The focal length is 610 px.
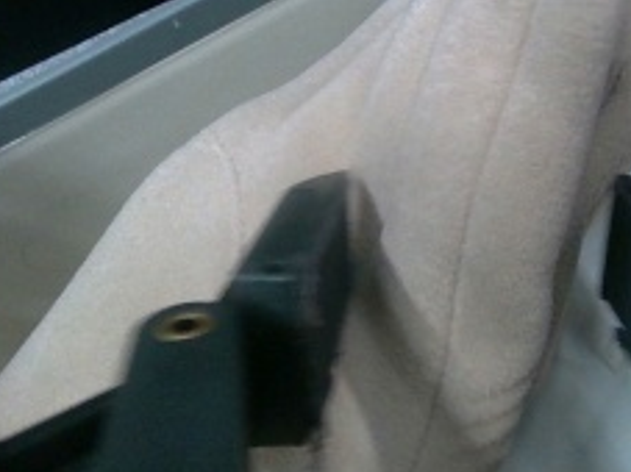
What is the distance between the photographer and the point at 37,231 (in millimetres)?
193

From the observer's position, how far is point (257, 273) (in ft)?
0.236

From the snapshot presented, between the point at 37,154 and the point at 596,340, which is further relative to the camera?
the point at 37,154

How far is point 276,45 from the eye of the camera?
182mm

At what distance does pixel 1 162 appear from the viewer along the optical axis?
179 mm

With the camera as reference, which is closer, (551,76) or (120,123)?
(551,76)

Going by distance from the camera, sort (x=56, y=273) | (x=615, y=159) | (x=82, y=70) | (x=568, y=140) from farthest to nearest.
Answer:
(x=56, y=273) > (x=82, y=70) > (x=615, y=159) > (x=568, y=140)

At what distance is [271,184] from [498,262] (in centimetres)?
4.0

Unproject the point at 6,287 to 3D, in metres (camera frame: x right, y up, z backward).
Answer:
(-0.091, -0.015, -0.200)

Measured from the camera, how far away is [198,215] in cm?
10.1

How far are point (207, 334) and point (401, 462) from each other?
3.3cm

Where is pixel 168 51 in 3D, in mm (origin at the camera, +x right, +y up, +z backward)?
(-40, 52, -174)

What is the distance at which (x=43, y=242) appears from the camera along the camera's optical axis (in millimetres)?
196

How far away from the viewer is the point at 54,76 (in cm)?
17.1

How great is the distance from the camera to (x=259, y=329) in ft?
0.240

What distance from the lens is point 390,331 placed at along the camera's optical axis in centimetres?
8.5

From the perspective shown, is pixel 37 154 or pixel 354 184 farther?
pixel 37 154

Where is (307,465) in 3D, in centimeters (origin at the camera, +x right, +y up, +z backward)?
(-0.1, -3.1, -8.6)

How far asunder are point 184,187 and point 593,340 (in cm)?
7.0

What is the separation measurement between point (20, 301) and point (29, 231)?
0.025 meters

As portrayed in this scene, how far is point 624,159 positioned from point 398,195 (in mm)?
45

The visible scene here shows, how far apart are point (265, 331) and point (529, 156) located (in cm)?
4.0

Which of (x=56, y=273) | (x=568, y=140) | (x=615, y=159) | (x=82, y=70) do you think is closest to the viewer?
(x=568, y=140)
